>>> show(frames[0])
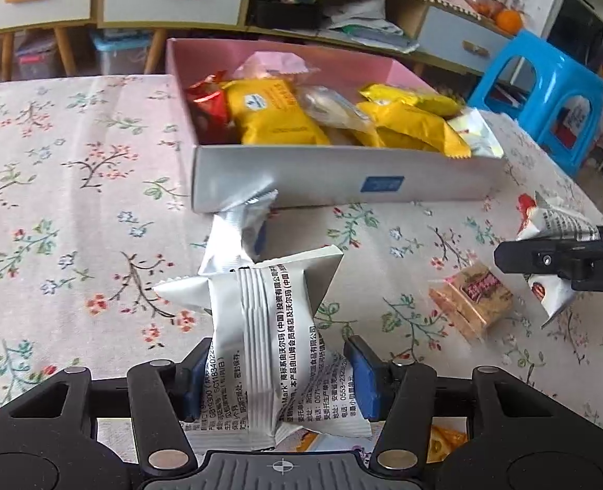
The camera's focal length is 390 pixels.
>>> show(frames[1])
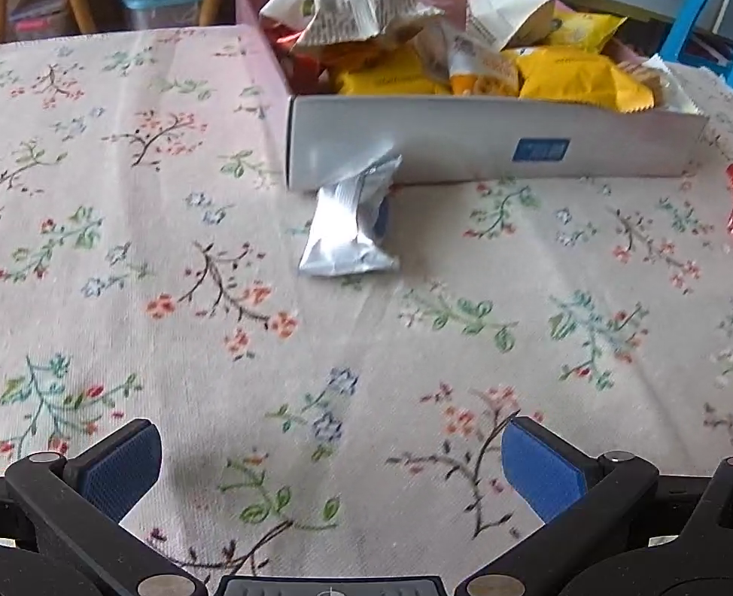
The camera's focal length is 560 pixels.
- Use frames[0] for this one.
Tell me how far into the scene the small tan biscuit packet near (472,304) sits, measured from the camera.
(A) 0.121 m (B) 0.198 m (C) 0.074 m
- (B)
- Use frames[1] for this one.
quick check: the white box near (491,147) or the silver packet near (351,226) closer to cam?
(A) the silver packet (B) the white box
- (A)
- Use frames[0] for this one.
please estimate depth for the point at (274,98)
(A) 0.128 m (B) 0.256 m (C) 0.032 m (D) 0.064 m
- (B)
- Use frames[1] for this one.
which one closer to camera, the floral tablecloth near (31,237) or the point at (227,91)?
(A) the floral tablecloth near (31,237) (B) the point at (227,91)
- (A)
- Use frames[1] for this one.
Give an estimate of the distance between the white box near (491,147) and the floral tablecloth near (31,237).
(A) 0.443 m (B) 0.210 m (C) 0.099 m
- (B)
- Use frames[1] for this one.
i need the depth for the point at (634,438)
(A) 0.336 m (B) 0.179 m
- (B)
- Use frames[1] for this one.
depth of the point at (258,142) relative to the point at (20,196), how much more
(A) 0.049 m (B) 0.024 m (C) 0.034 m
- (A)
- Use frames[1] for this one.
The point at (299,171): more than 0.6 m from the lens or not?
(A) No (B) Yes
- (A)
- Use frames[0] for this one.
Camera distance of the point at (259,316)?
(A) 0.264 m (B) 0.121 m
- (B)
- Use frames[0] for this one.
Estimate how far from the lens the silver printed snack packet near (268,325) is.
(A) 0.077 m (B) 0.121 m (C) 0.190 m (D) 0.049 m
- (B)
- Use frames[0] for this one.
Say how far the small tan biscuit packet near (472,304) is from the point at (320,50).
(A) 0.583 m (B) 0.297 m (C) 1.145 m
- (B)
